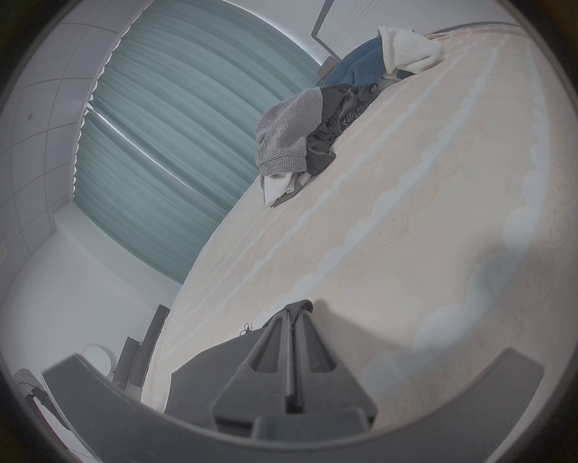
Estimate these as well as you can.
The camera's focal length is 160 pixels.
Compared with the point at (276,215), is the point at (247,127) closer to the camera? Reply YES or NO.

NO.

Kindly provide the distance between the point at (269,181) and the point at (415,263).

24.5 cm.

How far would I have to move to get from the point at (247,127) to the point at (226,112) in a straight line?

23.6 cm.

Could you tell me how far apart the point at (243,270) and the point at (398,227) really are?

20.9 cm.

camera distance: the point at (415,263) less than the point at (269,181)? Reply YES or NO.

YES.

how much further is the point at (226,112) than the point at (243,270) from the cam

87.3 cm.

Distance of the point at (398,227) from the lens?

8.1 cm.

